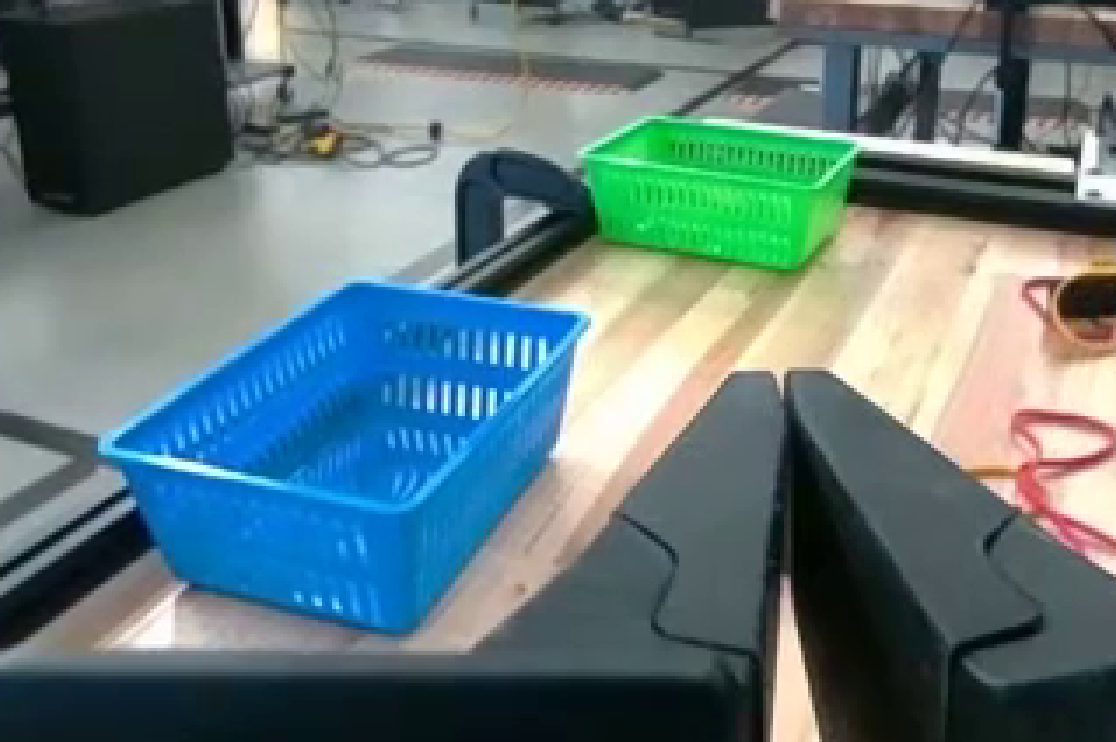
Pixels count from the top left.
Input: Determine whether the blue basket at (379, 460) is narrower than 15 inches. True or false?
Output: true
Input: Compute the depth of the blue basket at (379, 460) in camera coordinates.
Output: 18.0 inches
